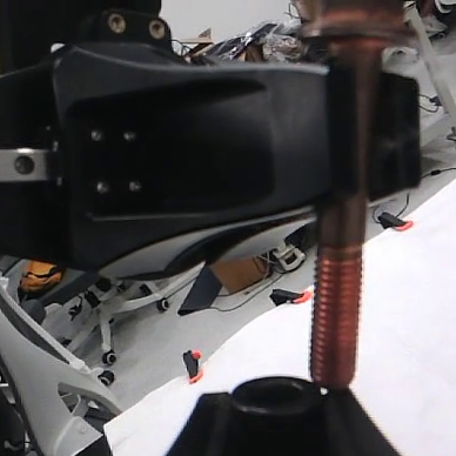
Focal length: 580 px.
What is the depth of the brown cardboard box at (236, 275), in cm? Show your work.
Physical size ≈ 22.1 cm
Opposite edges: (219, 278), (266, 272)
Apparent size = √((266 − 219)² + (278 − 272)²) = 47 px
Depth = focal length × physical size / apparent size = 580 × 22.1 / 47 = 272.7 cm
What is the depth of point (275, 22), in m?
2.383
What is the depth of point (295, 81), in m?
0.110
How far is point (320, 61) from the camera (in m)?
0.106
